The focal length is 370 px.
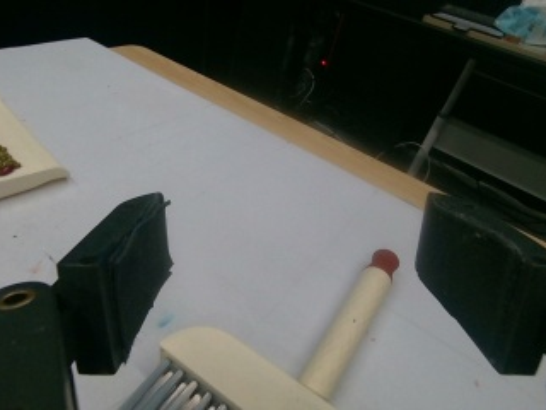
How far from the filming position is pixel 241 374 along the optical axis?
0.193m

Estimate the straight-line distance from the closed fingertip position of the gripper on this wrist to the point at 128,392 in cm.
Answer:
15.1

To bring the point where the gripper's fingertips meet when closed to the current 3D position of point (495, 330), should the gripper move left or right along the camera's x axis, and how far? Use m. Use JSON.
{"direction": "right", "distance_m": 0.038}

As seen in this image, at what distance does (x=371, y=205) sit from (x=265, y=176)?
0.112m

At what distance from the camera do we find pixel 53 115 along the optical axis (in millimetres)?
390

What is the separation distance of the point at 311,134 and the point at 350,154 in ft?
0.206

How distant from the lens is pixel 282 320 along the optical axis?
0.252m

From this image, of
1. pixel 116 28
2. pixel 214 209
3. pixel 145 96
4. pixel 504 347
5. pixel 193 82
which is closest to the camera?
pixel 504 347

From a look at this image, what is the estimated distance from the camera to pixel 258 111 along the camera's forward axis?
0.534m

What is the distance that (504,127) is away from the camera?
1.392 m

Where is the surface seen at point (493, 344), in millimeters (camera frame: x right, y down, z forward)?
(44, 28, 74)

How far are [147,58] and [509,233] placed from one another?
63.8 centimetres

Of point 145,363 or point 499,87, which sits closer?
point 145,363

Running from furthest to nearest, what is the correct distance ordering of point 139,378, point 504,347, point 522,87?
point 522,87, point 139,378, point 504,347

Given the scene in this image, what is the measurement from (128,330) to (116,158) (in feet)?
1.036

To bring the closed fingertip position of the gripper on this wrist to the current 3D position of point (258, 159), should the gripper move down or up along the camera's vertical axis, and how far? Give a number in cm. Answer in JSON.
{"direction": "up", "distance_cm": 5.6}

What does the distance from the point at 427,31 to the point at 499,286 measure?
3.508ft

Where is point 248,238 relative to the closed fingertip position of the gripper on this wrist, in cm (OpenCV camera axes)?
(-2.7, 2.1, 19.5)

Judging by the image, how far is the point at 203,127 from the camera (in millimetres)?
435

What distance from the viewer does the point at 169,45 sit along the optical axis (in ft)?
4.379

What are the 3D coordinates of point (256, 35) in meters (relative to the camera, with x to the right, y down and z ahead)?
(-0.063, -0.651, 1.416)

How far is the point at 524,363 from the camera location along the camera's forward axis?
0.072m

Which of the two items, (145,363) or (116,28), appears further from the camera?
(116,28)

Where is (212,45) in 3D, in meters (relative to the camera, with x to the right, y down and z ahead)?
(-0.237, -0.623, 1.437)

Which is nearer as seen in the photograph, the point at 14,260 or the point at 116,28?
the point at 14,260

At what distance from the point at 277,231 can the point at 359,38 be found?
1694mm

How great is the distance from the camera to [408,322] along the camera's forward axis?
10.77 inches
